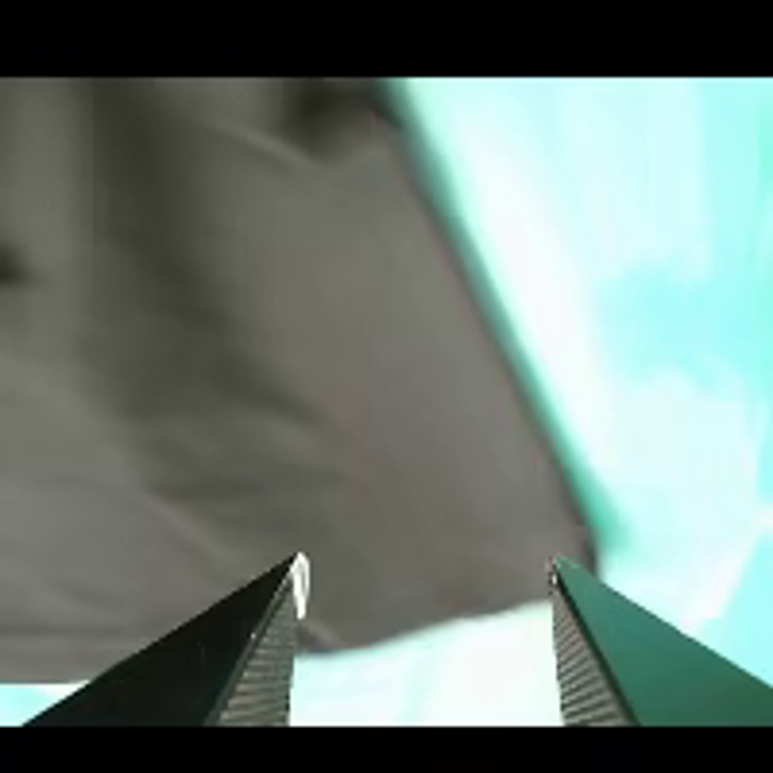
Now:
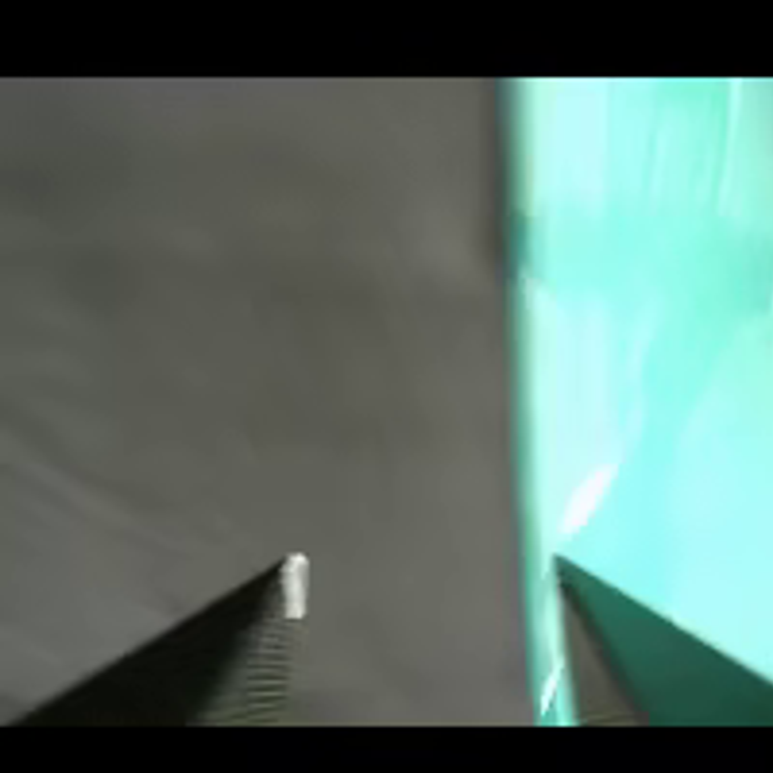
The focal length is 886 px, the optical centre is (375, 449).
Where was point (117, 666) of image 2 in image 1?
on the gripper
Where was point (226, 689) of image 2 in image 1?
on the gripper
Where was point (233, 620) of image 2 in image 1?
on the gripper
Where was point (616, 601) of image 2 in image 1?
on the gripper
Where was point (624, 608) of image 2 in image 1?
on the gripper
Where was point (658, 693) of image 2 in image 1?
on the gripper
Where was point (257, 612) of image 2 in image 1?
on the gripper
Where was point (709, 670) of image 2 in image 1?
on the gripper
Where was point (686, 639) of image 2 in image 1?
on the gripper
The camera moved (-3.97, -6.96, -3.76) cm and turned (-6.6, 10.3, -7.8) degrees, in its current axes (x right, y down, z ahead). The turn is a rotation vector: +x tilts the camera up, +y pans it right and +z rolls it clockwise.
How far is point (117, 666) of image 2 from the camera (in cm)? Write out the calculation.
In image 1: it moves with the camera, so can't triangulate
Depth by eye ≈ 11.9 cm
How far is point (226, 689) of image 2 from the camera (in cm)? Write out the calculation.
In image 1: it moves with the camera, so can't triangulate
Depth by eye ≈ 12.5 cm
